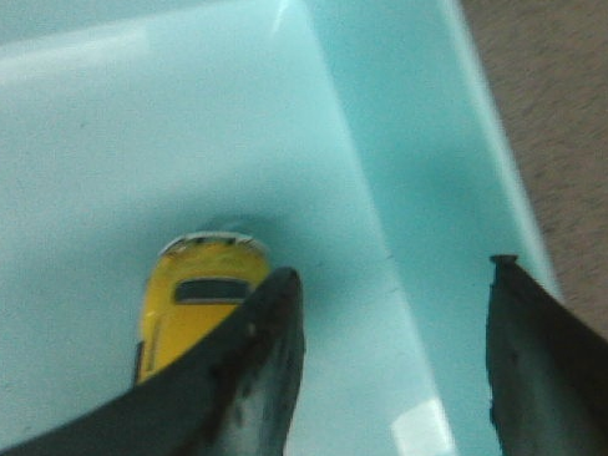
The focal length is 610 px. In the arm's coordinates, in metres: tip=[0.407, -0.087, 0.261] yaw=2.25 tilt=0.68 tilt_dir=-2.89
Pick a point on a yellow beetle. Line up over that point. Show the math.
Yellow beetle: at (208, 270)
Spot straight below the gripper: (269, 326)
Error right in the picture ≈ -0.028 m
Error up in the picture ≈ 0.018 m
Picture right, in the arm's axes = (cos(yaw), sin(yaw)) = (cos(2.25), sin(2.25)) = (-0.628, 0.778)
Picture up, in the arm's axes = (-sin(yaw), cos(yaw)) = (-0.778, -0.628)
Move = error right * picture right + error up * picture up = -0.028 * (-0.628, 0.778) + 0.018 * (-0.778, -0.628) = (0.004, -0.033) m
Target = tip + move = (0.407, -0.087) + (0.004, -0.033) = (0.411, -0.120) m
Distance to move = sqrt(0.004^2 + (-0.033)^2) = 0.033 m
Lined up before the move (within 0.02 m)? 0.033 >= 0.02, so no
